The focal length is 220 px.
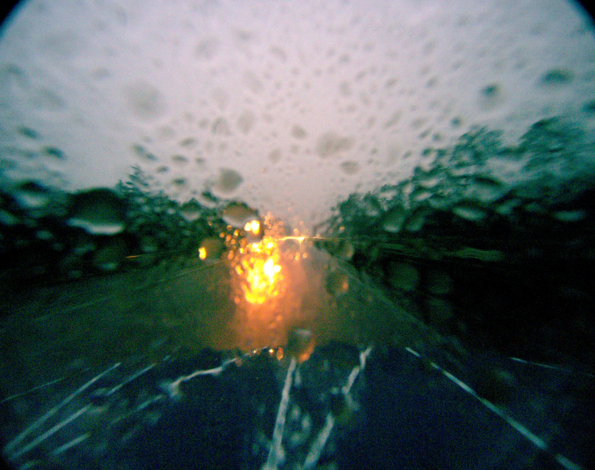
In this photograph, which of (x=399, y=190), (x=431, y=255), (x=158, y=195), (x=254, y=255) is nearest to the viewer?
(x=431, y=255)

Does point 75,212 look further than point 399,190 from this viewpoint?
No

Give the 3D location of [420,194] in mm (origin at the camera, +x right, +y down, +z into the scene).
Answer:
(32296, -10545, 56639)

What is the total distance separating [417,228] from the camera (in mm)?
52775

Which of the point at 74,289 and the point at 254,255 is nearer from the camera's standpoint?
the point at 74,289

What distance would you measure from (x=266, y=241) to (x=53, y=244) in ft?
64.7

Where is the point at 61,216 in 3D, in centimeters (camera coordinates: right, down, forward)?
(-2228, -176, 2039)

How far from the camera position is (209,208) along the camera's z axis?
5334 cm

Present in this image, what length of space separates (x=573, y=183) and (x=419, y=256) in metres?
49.8

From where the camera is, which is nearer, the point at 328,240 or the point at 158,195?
the point at 328,240

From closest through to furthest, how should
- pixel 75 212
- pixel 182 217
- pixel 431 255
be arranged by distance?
pixel 431 255 → pixel 75 212 → pixel 182 217

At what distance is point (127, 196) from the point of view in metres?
65.8

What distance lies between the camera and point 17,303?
6.28m

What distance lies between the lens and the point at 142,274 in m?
11.0

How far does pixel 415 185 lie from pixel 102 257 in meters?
64.8

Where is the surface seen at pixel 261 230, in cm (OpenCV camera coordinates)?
(-325, -40, 1950)

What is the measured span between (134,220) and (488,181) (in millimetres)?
55083

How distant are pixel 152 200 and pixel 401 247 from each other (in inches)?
3155

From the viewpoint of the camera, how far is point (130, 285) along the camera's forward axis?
27.7 ft

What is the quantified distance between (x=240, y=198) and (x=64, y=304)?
159ft

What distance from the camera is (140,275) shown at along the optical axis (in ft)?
35.2

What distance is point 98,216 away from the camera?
2208cm

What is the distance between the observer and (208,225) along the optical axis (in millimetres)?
51940
